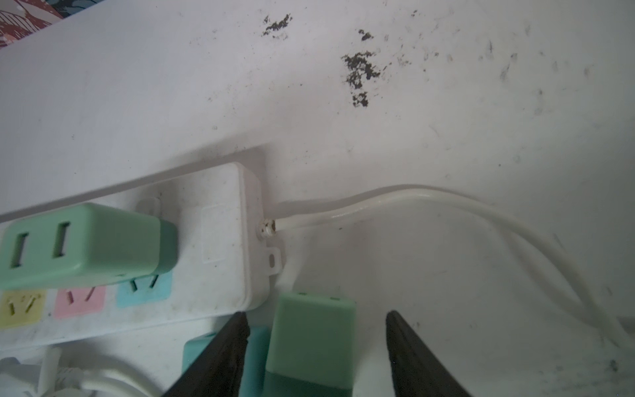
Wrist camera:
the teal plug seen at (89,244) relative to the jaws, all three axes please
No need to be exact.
Left: 8 centimeters, then up: 4 centimeters, then forward: 0 centimeters
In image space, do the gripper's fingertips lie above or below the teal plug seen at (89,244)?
Below
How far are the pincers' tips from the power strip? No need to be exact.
5 centimeters
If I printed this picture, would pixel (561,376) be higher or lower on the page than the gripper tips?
Lower
